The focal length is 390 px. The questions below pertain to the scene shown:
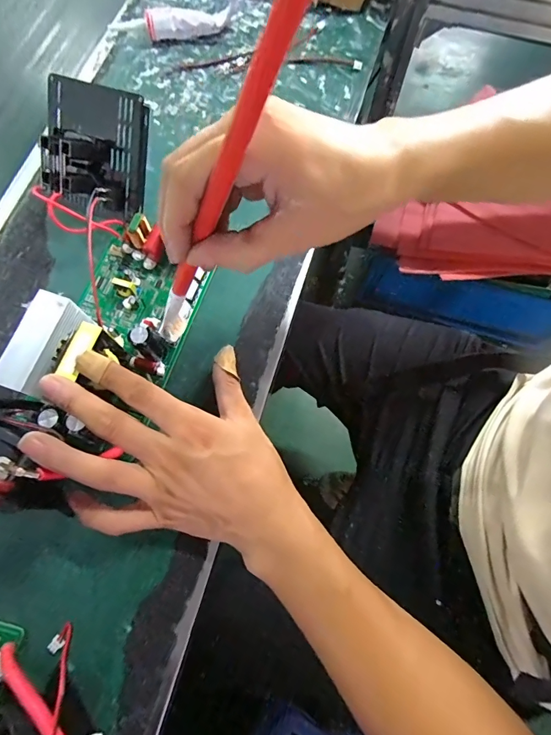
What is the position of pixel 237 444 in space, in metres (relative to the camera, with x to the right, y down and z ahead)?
(-0.025, 0.050, 0.251)

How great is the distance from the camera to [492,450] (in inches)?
13.62

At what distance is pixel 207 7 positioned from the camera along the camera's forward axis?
1.424ft

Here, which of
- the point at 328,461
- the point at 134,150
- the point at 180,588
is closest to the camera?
the point at 180,588

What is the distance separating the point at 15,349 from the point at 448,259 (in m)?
0.825

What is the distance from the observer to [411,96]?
1.630m

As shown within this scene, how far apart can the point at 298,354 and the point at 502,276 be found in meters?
0.542

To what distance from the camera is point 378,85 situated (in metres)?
0.636

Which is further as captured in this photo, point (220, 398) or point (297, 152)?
point (220, 398)

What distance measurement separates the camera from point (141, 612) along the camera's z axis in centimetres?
27.2

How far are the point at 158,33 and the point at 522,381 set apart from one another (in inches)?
20.96

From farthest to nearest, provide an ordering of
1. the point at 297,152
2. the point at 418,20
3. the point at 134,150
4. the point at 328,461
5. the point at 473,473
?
1. the point at 328,461
2. the point at 418,20
3. the point at 473,473
4. the point at 134,150
5. the point at 297,152

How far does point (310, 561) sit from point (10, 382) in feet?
0.740

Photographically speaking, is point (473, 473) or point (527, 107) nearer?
point (527, 107)

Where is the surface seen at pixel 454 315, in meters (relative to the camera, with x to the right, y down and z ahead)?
(0.501, -0.144, 1.083)

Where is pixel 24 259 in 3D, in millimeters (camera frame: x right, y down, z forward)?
(-220, -95, 335)

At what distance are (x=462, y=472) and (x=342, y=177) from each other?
1.042 feet

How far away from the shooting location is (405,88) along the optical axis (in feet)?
5.258

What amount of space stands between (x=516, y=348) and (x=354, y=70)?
92.7 cm

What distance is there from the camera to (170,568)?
0.914 ft

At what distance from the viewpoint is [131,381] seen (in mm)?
249

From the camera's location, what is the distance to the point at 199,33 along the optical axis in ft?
1.336
